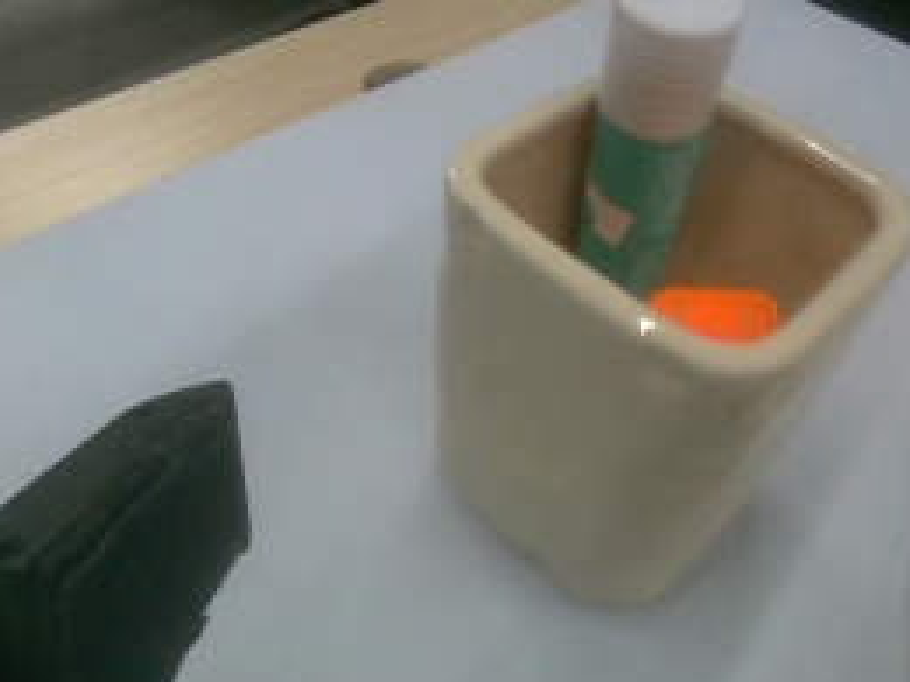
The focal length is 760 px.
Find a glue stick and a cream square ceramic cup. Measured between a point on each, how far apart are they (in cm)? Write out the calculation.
Glue stick: pixel (677, 5), depth ≈ 14.5 cm
Cream square ceramic cup: pixel (617, 421), depth ≈ 14.4 cm
Gap across the image ≈ 8.1 cm
Depth gap = 14.5 - 14.4 = 0.1 cm
Total distance = √(gap across the image² + depth gap²) = √(8.1² + 0.1²) = 8.1 cm
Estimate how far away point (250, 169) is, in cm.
31.7
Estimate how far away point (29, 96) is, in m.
1.470
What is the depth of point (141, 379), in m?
0.243
